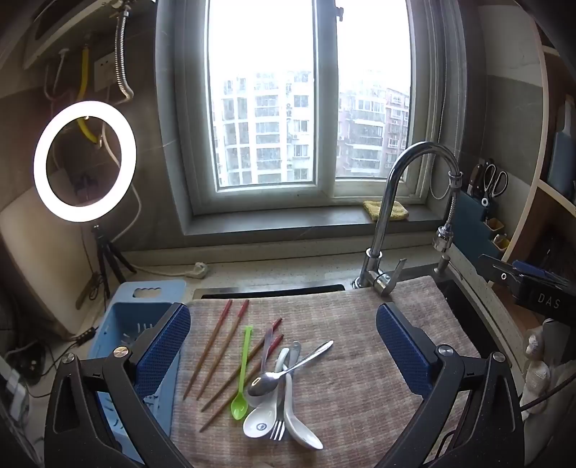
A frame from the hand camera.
Going straight from the spot at pixel (x=266, y=71) to the blue basket located at (x=126, y=324) covers 702 millimeters.
Relative to the camera, the blue basket located at (x=126, y=324) sits at a depth of 369 millimeters.
Of the two, the towel located at (x=360, y=378) and the spot at pixel (x=288, y=260), the one nearest the camera is the towel located at (x=360, y=378).
Relative to the camera, the spot at pixel (x=122, y=355) sits at a depth of 60 millimeters.
The spot at pixel (x=216, y=116) has a depth from the camera of 514 millimeters.
Relative to the camera, the spot at pixel (x=148, y=253) sits at a depth of 547 millimeters.
The range from the camera to the spot at pixel (x=369, y=244) is 599 millimeters.
Going straight from the spot at pixel (x=288, y=260) to the towel located at (x=360, y=378) covers 363 millimeters.
